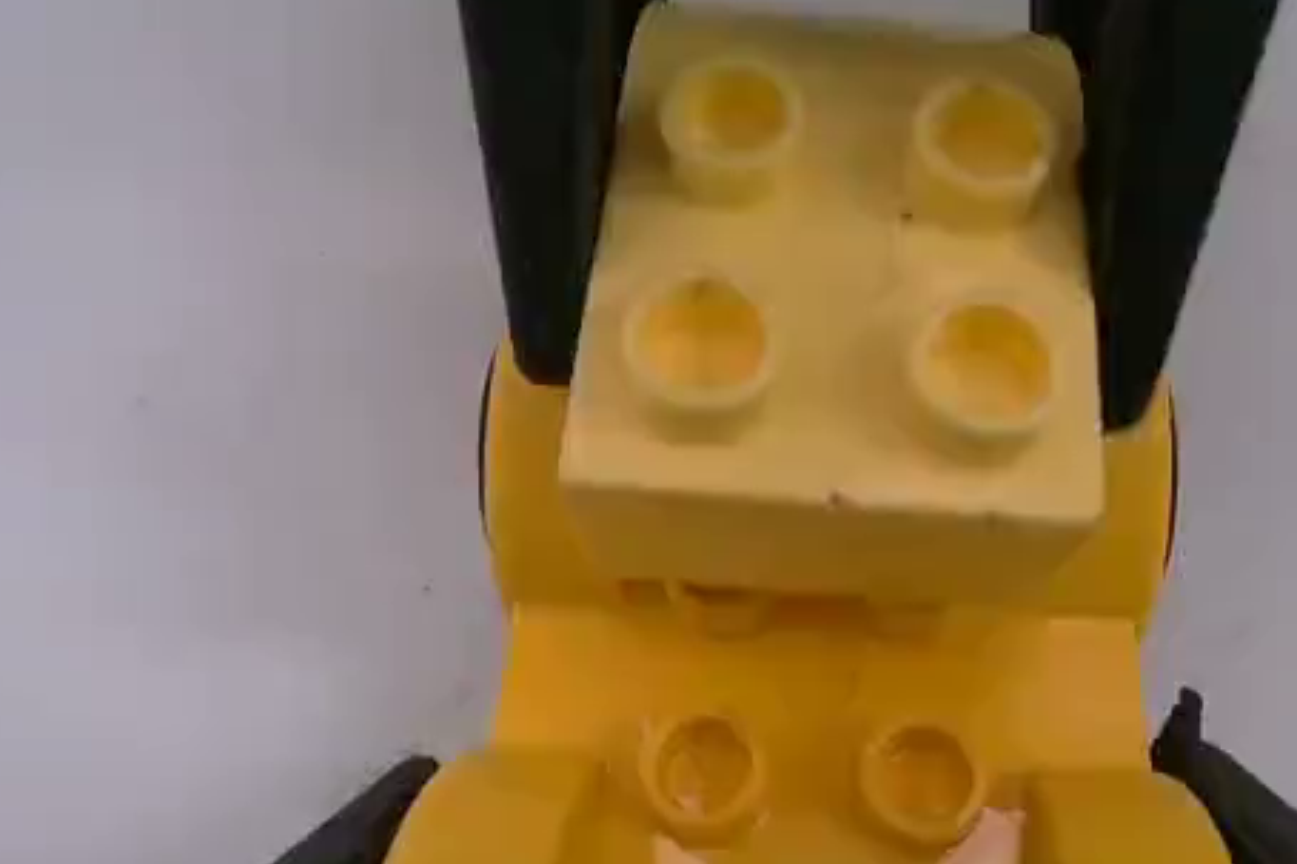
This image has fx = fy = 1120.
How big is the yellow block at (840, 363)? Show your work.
Physical span ≈ 4.0 cm
Edges: (823, 591), (868, 23)
Span in pixels = √((868 - 823)² + (591 - 23)²) = 570 px
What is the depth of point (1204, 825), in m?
0.076
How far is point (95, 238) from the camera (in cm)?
14.1
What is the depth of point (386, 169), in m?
0.147
